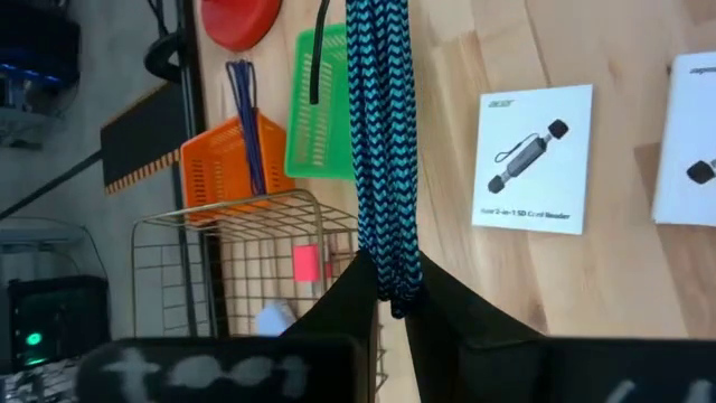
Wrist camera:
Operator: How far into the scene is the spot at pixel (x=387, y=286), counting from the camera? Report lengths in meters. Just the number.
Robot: 0.094
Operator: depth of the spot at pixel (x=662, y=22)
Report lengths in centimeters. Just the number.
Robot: 26.5
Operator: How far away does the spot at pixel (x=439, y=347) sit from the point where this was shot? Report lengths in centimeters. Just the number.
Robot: 7.5
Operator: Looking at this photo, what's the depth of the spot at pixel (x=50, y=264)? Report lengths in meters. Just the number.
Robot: 2.637
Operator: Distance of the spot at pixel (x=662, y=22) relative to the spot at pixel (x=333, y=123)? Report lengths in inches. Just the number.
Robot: 11.8
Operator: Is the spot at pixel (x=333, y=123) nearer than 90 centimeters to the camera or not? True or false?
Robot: true
